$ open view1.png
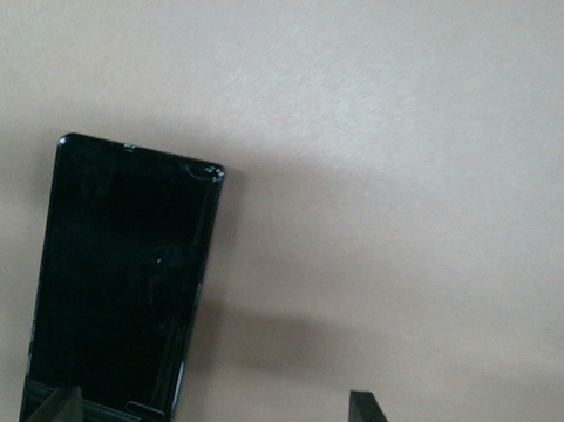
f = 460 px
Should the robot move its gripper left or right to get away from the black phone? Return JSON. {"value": "right"}
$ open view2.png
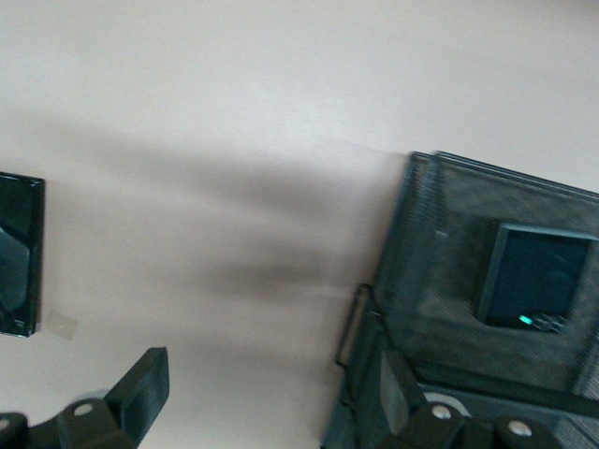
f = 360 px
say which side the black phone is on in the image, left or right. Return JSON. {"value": "right"}
